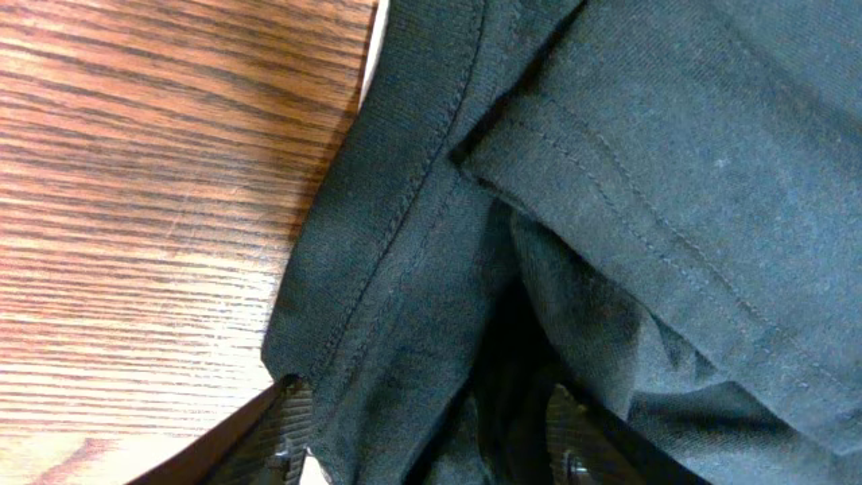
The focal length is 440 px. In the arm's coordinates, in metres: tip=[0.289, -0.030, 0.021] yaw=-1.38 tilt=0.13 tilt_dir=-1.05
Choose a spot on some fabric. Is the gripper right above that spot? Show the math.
Fabric: at (600, 154)
Spot straight below the gripper: (421, 354)
Error right in the picture ≈ 0.039 m
Error up in the picture ≈ 0.049 m
Picture right, in the arm's axes = (cos(yaw), sin(yaw)) = (cos(-1.38), sin(-1.38)) = (0.190, -0.982)
Picture up, in the arm's axes = (-sin(yaw), cos(yaw)) = (0.982, 0.190)
Move = error right * picture right + error up * picture up = 0.039 * (0.190, -0.982) + 0.049 * (0.982, 0.190) = (0.056, -0.029) m
Target = tip + move = (0.289, -0.030) + (0.056, -0.029) = (0.345, -0.059) m
Distance to move = sqrt(0.056^2 + (-0.029)^2) = 0.063 m
Lined up (within 0.02 m)? 0.063 >= 0.02, so no
